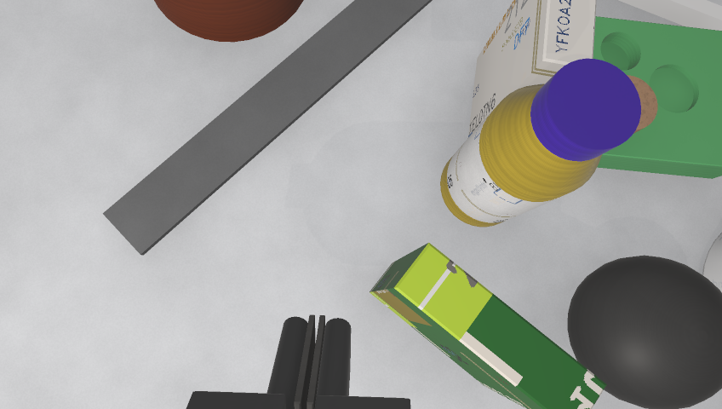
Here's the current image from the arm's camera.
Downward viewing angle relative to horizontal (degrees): 78°
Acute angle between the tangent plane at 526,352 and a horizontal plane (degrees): 0°
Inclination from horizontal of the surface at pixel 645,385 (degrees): 50°
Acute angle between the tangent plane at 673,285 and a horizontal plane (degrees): 37°
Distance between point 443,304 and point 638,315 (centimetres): 9 cm
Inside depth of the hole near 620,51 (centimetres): 1 cm
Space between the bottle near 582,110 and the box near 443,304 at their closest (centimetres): 4 cm
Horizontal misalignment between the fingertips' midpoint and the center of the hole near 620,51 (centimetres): 21 cm
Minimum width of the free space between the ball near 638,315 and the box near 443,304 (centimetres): 2 cm
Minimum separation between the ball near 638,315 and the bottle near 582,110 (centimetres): 4 cm
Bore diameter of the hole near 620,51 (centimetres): 2 cm
